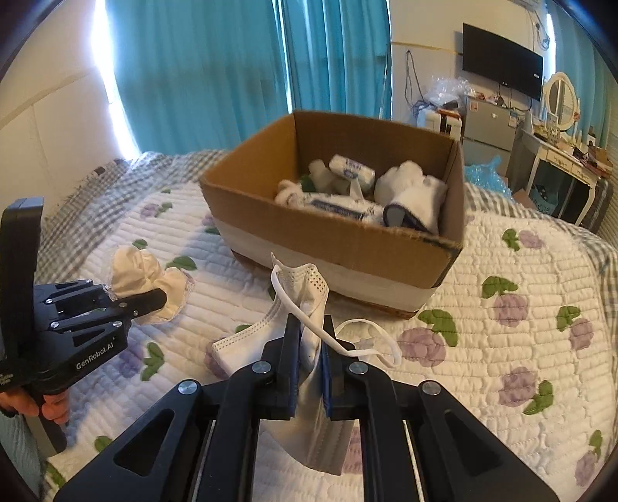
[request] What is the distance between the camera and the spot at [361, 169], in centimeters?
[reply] 25.2cm
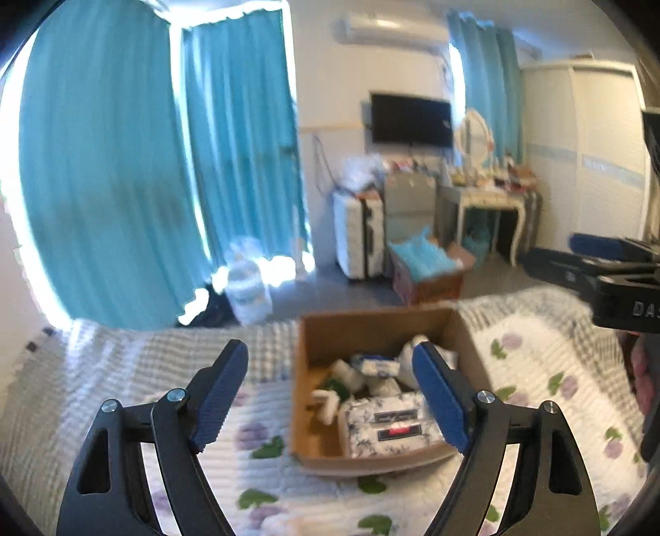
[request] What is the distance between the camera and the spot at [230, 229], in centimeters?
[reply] 203.4cm
